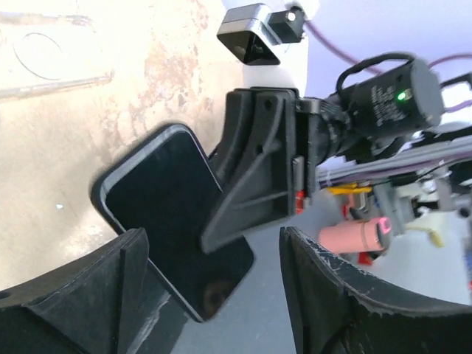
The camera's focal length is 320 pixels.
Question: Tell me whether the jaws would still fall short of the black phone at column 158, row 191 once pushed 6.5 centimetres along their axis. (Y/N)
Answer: N.

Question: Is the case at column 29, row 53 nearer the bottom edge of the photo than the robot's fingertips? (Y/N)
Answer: N.

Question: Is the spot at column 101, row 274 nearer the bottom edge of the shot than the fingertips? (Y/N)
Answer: Y.

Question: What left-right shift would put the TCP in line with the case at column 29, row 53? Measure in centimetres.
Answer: 19.8 centimetres to the left.

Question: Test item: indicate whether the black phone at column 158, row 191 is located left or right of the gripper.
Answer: Left.

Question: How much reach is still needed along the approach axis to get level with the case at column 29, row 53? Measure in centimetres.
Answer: Approximately 23.0 centimetres.

